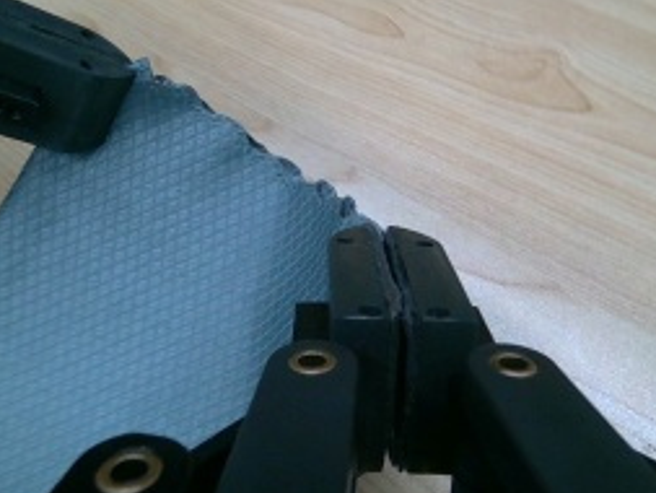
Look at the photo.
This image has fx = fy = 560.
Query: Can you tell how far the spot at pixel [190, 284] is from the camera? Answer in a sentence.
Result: The spot at pixel [190, 284] sits 12.1 centimetres from the camera.
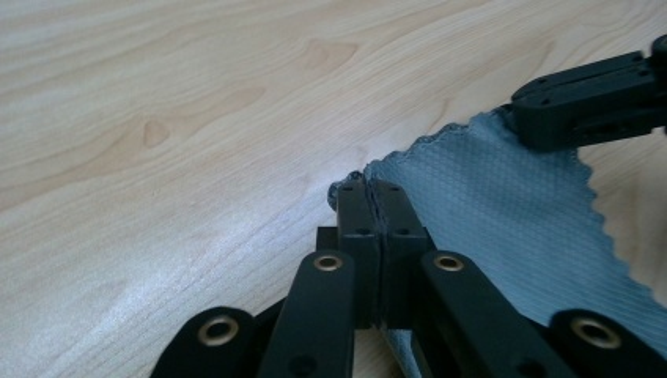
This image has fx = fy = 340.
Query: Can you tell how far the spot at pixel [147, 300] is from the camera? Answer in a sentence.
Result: The spot at pixel [147, 300] sits 12.3 centimetres from the camera.
